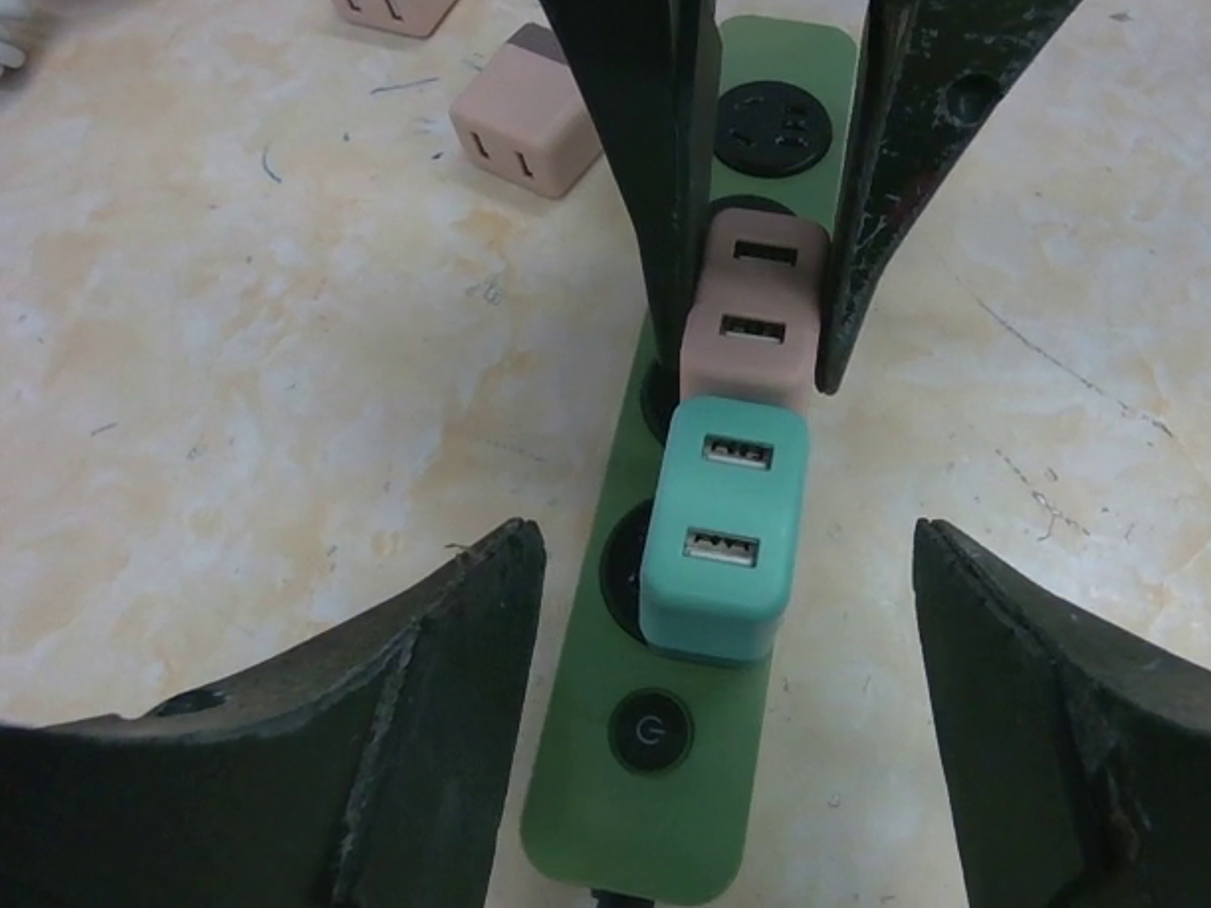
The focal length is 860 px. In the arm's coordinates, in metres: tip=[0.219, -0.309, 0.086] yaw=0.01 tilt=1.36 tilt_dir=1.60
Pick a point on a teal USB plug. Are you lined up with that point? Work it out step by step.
Teal USB plug: pixel (720, 552)
Spot straight below the gripper: (725, 543)
Error right in the picture ≈ -0.001 m
Error up in the picture ≈ -0.003 m
Picture right, in the arm's axes = (cos(yaw), sin(yaw)) = (cos(0.01), sin(0.01)) = (1.000, 0.010)
Picture up, in the arm's axes = (-sin(yaw), cos(yaw)) = (-0.010, 1.000)
Move = error right × picture right + error up × picture up = -0.001 × (1.000, 0.010) + (-0.003) × (-0.010, 1.000) = (-0.001, -0.003) m
New position = tip + move = (0.219, -0.309) + (-0.001, -0.003) = (0.218, -0.312) m
Distance to move = √((-0.001)² + (-0.003)²) = 0.003 m
Lined up (within 0.02 m)? 0.003 < 0.02, so yes
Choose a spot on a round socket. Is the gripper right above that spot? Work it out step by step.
Round socket: pixel (771, 143)
Spot straight below the gripper: (725, 543)
Error right in the picture ≈ 0.010 m
Error up in the picture ≈ 0.135 m
Picture right, in the arm's axes = (cos(yaw), sin(yaw)) = (cos(0.01), sin(0.01)) = (1.000, 0.010)
Picture up, in the arm's axes = (-sin(yaw), cos(yaw)) = (-0.010, 1.000)
Move = error right × picture right + error up × picture up = 0.010 × (1.000, 0.010) + 0.135 × (-0.010, 1.000) = (0.009, 0.135) m
New position = tip + move = (0.219, -0.309) + (0.009, 0.135) = (0.228, -0.174) m
Distance to move = √(0.009² + 0.135²) = 0.135 m
Lined up (within 0.02 m)? 0.135 ≥ 0.02, so no
